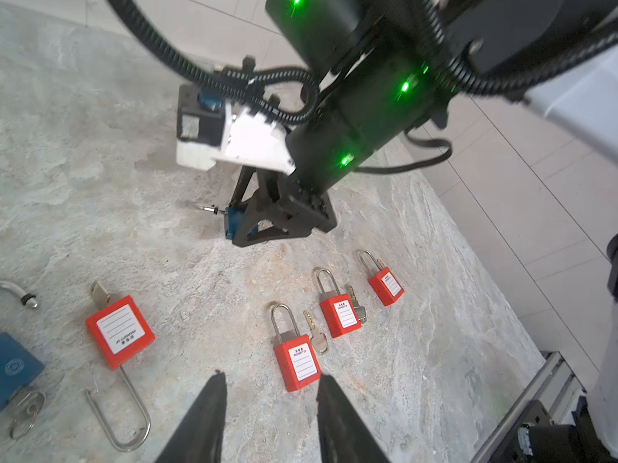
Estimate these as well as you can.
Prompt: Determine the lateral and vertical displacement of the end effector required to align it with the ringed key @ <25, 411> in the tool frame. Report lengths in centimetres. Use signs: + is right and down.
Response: -17.6, 11.3

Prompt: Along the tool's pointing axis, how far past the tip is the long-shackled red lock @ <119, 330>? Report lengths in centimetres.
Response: 12.0

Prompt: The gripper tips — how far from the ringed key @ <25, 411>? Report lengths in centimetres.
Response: 21.9

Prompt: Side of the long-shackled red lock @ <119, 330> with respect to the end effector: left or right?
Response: left

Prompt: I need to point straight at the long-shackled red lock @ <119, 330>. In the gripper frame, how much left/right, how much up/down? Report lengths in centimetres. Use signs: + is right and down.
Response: -12.8, 9.5

